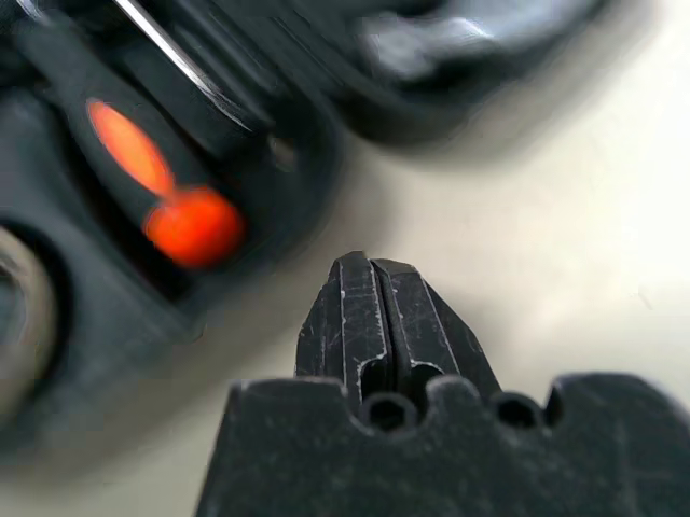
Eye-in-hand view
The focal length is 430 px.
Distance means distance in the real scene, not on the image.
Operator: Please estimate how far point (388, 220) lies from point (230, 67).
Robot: ~65 mm.
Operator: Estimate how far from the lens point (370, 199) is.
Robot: ~128 mm.
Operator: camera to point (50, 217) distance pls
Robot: ~108 mm.
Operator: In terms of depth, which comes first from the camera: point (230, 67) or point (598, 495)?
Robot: Point (598, 495).
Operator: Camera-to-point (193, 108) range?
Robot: ~125 mm.
